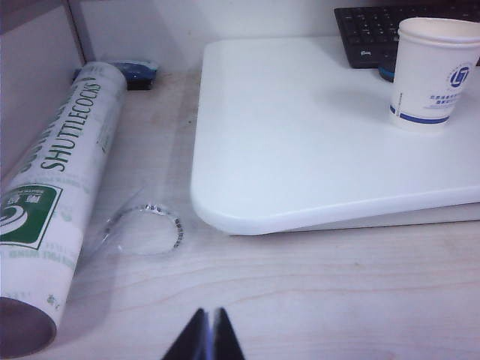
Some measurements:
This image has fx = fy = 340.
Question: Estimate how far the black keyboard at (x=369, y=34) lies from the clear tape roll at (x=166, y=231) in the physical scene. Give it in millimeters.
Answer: 401

